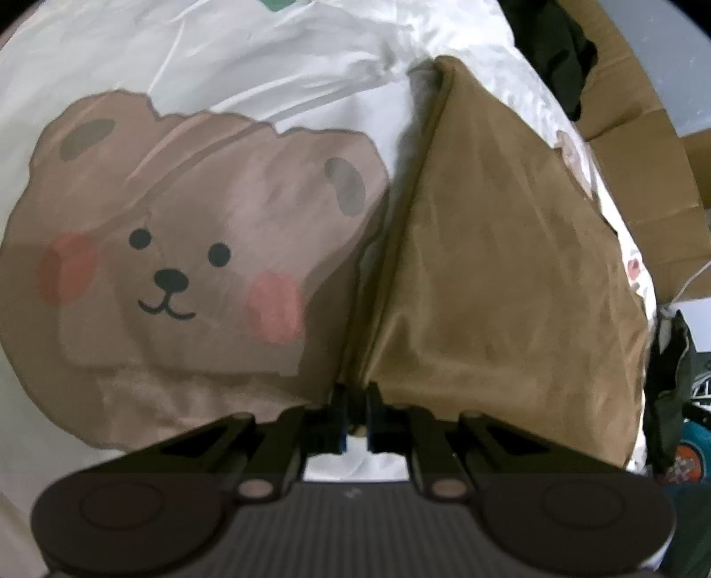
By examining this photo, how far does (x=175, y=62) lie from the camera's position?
136 mm

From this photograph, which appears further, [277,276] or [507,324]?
[507,324]

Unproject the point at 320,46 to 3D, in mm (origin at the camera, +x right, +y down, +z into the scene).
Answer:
(-23, -190, 176)

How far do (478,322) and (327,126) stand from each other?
157 mm

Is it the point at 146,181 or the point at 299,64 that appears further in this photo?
the point at 299,64

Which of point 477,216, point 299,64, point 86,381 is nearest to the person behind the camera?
point 86,381

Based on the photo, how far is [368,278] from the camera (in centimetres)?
18.0

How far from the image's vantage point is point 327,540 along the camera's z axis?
0.150 ft

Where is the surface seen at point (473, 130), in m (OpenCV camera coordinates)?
(0.099, -0.149, 0.224)

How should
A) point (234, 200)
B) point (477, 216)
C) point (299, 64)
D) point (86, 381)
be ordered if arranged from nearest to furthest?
point (86, 381), point (234, 200), point (299, 64), point (477, 216)

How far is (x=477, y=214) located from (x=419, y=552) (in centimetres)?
22.0

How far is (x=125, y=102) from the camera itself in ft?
0.404

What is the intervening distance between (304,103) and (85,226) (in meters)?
0.139

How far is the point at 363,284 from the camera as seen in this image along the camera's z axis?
17.8 centimetres

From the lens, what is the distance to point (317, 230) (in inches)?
6.56

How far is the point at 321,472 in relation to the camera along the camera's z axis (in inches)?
6.26

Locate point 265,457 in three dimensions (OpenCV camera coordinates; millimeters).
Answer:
(-20, 33, 69)

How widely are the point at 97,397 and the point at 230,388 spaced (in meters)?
0.066

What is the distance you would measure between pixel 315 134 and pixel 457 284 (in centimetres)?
12.6

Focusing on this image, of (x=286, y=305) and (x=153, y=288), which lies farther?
(x=286, y=305)

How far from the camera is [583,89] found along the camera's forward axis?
0.424 meters

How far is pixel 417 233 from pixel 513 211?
120 mm

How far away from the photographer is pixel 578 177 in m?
0.371
